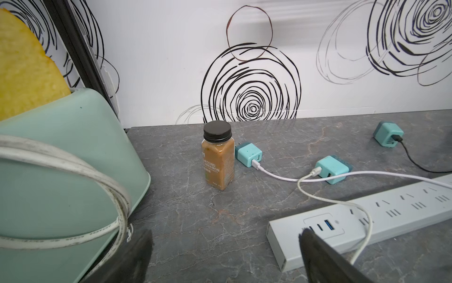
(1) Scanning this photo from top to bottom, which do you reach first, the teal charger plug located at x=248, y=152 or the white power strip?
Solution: the teal charger plug
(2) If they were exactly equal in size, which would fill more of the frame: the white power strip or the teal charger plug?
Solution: the white power strip
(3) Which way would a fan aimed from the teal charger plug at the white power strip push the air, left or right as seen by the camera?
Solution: right
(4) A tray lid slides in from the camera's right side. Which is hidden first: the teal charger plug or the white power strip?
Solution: the white power strip
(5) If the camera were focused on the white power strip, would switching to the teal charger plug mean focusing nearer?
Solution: no
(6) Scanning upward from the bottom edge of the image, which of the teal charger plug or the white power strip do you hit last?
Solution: the teal charger plug
